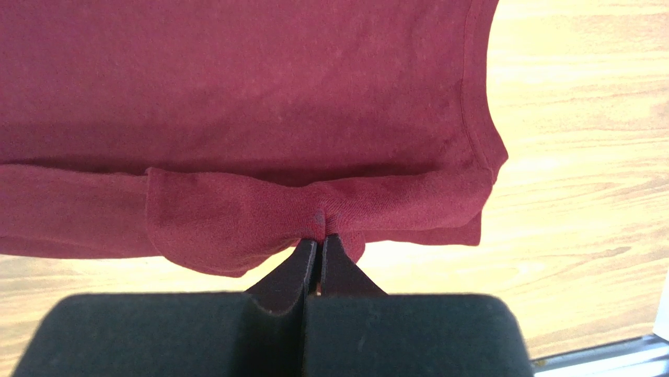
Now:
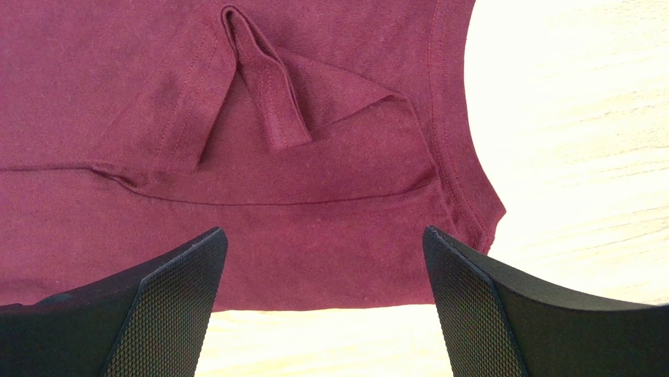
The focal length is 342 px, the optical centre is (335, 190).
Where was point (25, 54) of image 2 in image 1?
out of view
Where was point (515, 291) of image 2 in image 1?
on the gripper
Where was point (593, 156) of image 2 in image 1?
[560, 130]
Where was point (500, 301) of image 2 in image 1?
on the gripper
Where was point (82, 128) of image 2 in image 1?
[160, 46]
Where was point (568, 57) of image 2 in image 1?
[553, 51]
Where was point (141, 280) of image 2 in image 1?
on the gripper
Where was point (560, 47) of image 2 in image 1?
[549, 42]
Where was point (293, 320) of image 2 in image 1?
hidden
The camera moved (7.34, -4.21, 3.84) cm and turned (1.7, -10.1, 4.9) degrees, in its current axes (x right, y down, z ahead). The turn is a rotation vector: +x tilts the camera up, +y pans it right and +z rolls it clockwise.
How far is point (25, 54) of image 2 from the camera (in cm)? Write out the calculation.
Same point in image 1: out of view, so can't triangulate
Estimated depth ≈ 19.8 cm
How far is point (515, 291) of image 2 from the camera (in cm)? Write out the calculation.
Same point in image 1: it moves with the camera, so can't triangulate
Estimated depth ≈ 7.7 cm
